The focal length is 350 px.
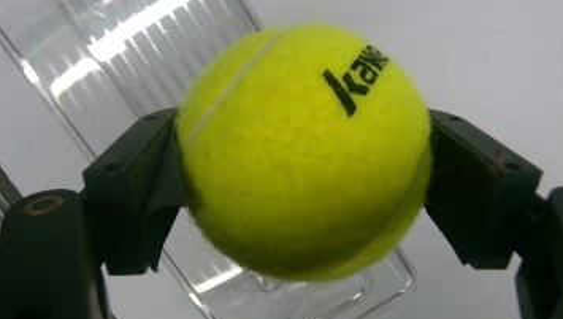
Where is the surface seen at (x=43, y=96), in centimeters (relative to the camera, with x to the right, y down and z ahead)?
(-15.6, -4.2, 22.4)

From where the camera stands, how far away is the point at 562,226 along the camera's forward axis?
6.3 cm

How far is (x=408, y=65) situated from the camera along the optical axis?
8.71 inches

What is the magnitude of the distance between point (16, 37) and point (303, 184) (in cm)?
24.2

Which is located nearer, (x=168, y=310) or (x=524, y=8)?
(x=524, y=8)

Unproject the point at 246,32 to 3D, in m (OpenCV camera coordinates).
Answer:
(-0.022, -0.081, 0.217)

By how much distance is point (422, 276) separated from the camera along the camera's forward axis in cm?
24.8

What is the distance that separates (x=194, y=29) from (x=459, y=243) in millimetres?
193

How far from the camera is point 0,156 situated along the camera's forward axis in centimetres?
23.1

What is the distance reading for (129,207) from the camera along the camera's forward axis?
7.2cm

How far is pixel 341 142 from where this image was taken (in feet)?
0.228

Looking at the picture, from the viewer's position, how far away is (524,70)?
22.2cm

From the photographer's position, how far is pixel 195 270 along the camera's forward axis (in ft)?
0.808

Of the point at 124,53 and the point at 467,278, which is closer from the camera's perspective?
the point at 124,53

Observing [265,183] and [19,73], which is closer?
[265,183]

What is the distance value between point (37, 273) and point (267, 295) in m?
0.213

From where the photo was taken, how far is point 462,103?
226mm

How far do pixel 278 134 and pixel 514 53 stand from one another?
223 mm

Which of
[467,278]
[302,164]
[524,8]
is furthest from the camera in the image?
[467,278]

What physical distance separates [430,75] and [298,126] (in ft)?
0.608

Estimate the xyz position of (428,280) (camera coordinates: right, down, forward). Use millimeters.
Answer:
(107, 87, 248)

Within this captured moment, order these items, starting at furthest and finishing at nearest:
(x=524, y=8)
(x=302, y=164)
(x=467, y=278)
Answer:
1. (x=467, y=278)
2. (x=524, y=8)
3. (x=302, y=164)

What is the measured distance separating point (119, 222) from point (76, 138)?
0.188m
